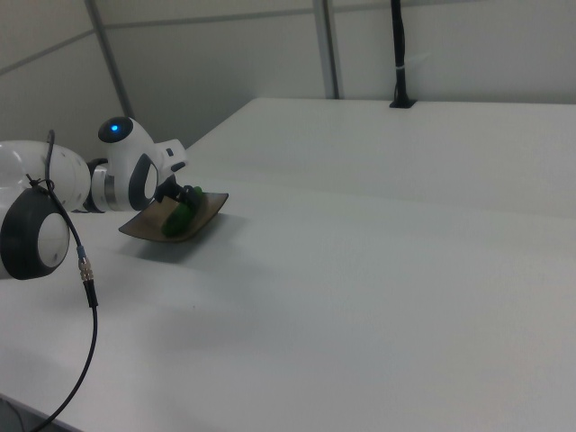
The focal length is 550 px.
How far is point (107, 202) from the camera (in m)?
1.05
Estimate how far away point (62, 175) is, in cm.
78.7
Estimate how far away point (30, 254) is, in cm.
65.1
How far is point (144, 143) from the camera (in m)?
1.08
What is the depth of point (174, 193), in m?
1.27
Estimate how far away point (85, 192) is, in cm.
84.5
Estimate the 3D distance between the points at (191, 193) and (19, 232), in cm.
63.1
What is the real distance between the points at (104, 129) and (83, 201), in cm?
24.8
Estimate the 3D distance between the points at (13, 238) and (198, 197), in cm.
66.7
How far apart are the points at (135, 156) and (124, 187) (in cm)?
6.7
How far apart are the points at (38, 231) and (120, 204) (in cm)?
39.6
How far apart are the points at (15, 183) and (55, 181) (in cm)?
6.3
